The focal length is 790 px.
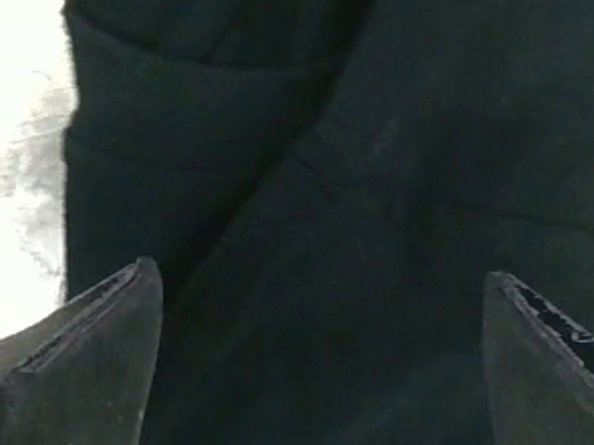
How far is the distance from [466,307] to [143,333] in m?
0.081

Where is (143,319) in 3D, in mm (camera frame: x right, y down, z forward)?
(-27, 17, 141)

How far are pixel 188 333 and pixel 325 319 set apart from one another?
31mm

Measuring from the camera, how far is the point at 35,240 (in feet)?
0.559

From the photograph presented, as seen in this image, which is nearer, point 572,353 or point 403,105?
point 572,353

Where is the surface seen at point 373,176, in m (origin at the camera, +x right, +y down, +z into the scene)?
(0.017, -0.010, 0.172)

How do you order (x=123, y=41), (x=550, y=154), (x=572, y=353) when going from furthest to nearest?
(x=550, y=154) > (x=123, y=41) > (x=572, y=353)

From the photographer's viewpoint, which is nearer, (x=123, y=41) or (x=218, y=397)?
(x=123, y=41)

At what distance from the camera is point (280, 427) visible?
0.188 m

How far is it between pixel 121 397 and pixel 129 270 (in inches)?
0.97

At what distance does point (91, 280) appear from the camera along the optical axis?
172mm

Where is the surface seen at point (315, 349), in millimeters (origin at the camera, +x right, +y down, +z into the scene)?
(4, 29, 184)

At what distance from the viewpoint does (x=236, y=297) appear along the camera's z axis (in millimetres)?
178

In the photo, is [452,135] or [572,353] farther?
[452,135]

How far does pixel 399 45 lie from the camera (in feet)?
0.544

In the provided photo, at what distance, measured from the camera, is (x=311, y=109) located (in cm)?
16.7

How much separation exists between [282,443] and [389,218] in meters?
0.060

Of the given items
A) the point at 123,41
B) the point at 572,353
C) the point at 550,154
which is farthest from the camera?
the point at 550,154

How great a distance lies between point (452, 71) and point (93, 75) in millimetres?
75

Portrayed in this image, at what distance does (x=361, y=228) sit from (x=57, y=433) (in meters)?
0.089

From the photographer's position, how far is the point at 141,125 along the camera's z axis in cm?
16.2

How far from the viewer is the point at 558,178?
180mm

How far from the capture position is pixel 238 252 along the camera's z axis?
17.5 centimetres
